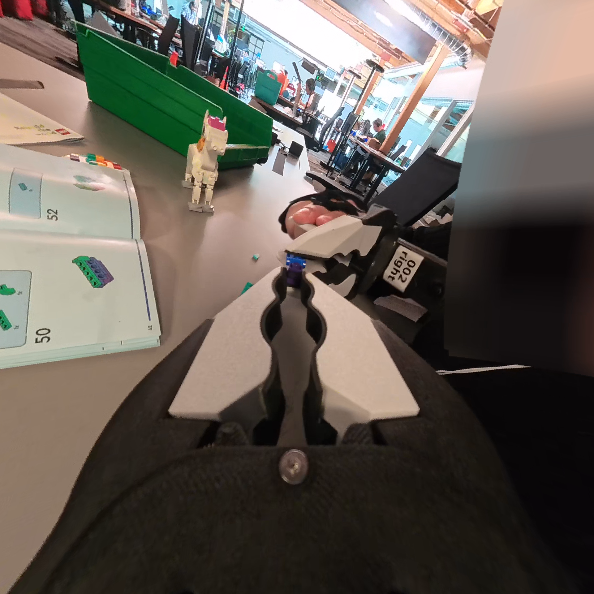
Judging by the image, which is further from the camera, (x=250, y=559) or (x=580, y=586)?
(x=580, y=586)

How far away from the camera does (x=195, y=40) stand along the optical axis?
4.559 ft

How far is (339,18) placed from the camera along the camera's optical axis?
4866 millimetres

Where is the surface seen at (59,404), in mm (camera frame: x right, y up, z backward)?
(-127, -58, -134)

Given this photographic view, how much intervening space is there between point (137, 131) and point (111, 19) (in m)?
5.031

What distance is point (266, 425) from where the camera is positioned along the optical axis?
0.172m

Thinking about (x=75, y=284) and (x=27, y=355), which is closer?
(x=27, y=355)

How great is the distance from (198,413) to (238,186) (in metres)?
0.477

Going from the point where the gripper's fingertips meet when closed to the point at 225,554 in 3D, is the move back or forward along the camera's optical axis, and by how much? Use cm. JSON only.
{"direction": "back", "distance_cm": 11.2}

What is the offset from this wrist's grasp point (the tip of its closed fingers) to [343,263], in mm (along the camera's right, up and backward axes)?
(40, 14, -63)

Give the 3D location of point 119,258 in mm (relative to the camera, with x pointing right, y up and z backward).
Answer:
(-145, 31, -203)

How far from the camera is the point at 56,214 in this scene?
21.0 centimetres

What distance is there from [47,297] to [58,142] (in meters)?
0.285

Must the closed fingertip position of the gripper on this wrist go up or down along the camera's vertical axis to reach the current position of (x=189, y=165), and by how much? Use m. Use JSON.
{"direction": "up", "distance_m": 0.172}

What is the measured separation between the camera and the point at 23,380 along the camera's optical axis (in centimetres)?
13.4

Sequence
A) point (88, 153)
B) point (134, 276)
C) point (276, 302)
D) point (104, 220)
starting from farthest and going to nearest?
point (88, 153)
point (104, 220)
point (134, 276)
point (276, 302)

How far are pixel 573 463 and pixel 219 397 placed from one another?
9.22 inches

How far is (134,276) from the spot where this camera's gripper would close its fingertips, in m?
0.138

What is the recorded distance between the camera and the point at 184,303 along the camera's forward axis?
0.715 feet

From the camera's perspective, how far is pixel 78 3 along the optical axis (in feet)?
9.436

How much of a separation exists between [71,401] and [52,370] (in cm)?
2.3

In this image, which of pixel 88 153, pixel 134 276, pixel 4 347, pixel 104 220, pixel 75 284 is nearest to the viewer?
pixel 4 347

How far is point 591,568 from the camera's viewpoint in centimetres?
13.8

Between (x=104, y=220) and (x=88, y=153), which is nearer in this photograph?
(x=104, y=220)

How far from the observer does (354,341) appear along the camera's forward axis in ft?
0.282

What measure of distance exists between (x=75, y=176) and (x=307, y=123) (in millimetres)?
4216

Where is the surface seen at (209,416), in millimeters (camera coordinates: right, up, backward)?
(-22, -30, -63)
